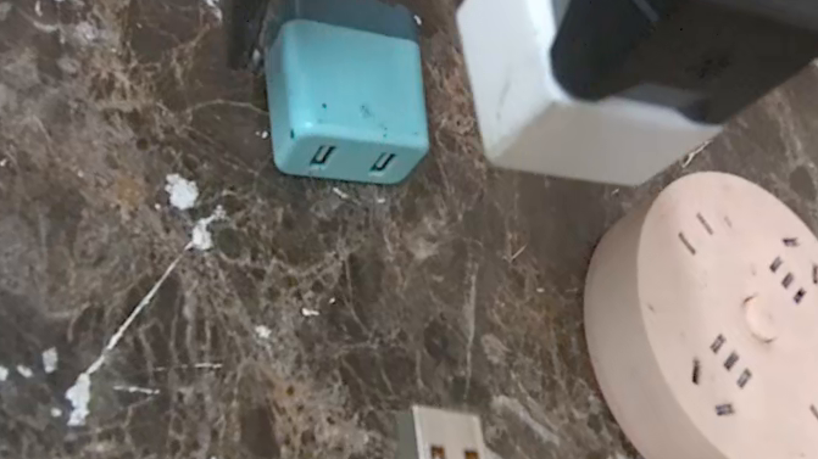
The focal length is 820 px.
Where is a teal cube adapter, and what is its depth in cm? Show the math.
Pixel: (340, 62)
Edges: (268, 91), (422, 78)
Span in pixels = √((422 − 268)² + (91 − 78)²) = 155 px
Physical span ≈ 4.3 cm
Depth = focal length × physical span ÷ span in pixels = 820 × 4.3 ÷ 155 = 22.7 cm
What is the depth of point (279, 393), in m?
0.207
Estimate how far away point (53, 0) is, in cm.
21.9
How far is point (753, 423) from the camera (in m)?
0.245
